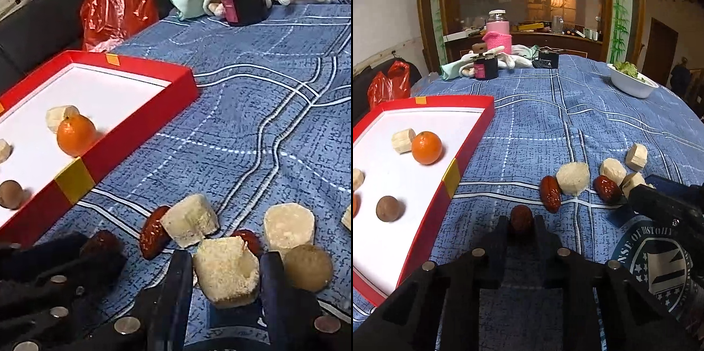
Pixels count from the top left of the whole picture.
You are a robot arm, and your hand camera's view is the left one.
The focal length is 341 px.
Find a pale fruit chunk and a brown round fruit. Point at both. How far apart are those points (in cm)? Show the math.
Pale fruit chunk: at (227, 272), depth: about 11.5 cm
Brown round fruit: at (307, 266), depth: about 13.7 cm
Difference across the image: about 3.4 cm
Depth difference = 13.7 - 11.5 = 2.2 cm
Straight-line distance = sqrt(difference across the image^2 + depth difference^2) = sqrt(3.4^2 + 2.2^2) = 4.0 cm
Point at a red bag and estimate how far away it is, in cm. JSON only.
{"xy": [115, 6], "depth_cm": 86.3}
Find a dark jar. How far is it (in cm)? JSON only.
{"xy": [242, 1], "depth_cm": 38.7}
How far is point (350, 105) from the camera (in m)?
0.217
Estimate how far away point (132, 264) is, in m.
0.179
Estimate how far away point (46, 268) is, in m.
0.161
